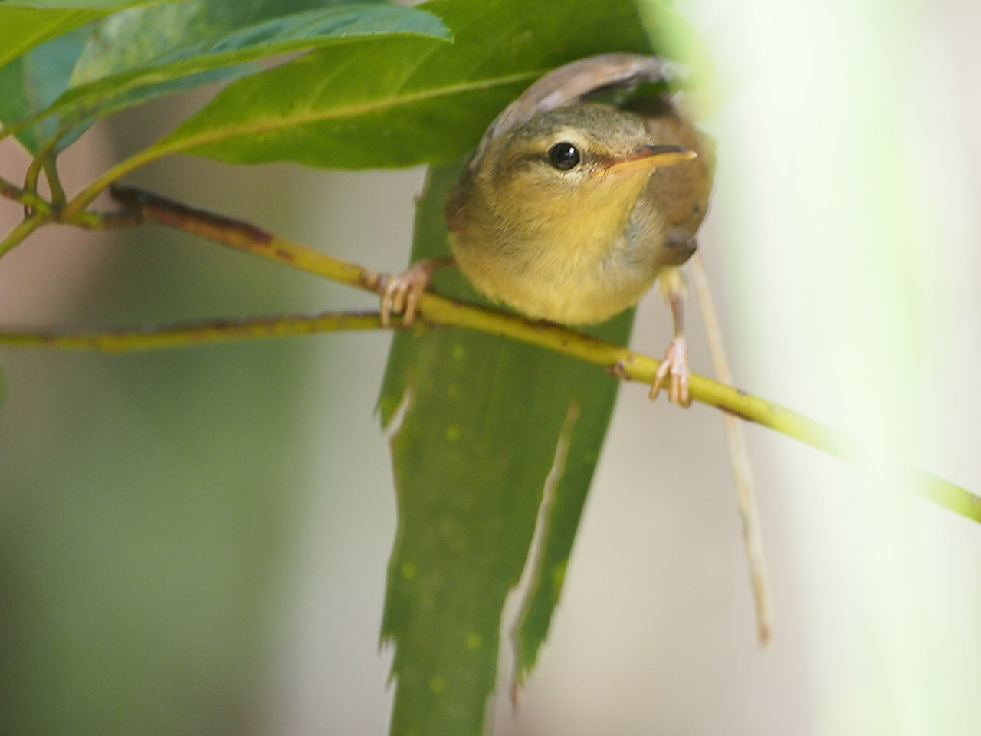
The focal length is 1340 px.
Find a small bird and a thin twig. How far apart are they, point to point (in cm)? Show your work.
Small bird: pixel (579, 204), depth: about 20.1 cm
Thin twig: pixel (736, 459), depth: about 20.9 cm
Gap in the image plane: about 4.6 cm
Depth gap = 20.9 - 20.1 = 0.8 cm
Straight-line distance = sqrt(gap in the image plane^2 + depth gap^2) = sqrt(4.6^2 + 0.8^2) = 4.7 cm
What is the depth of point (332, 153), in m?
0.194
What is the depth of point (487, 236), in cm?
20.6
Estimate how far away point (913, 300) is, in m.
0.108
